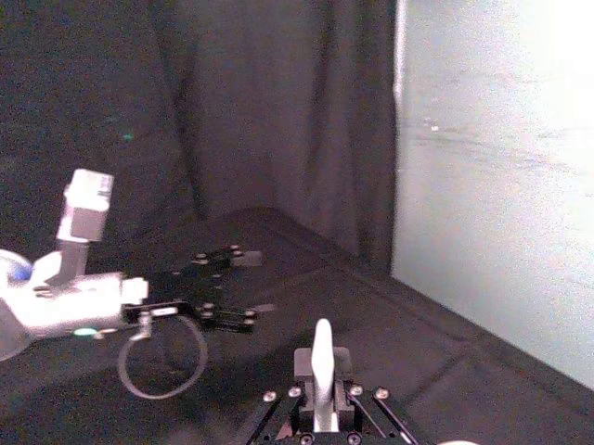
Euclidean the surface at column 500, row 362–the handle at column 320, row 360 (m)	0.379
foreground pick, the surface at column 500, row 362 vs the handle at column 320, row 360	handle at column 320, row 360
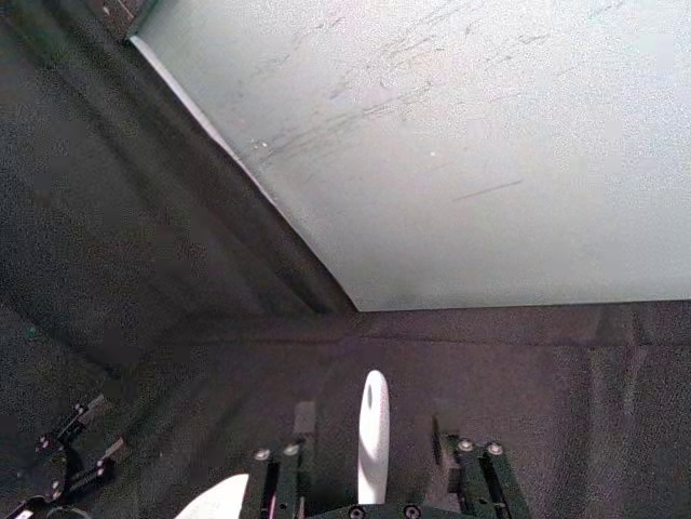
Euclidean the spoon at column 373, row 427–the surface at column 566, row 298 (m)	0.739
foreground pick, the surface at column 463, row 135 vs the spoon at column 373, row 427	spoon at column 373, row 427
